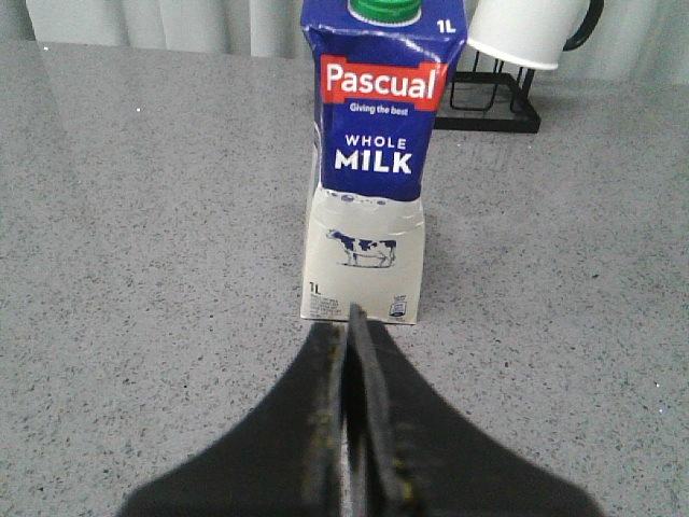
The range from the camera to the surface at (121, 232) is 402 mm.
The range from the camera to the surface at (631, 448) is 282 mm.
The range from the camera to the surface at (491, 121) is 554 mm.
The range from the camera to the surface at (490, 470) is 61 mm.
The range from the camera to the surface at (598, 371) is 321 mm.
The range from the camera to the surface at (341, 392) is 101 mm.
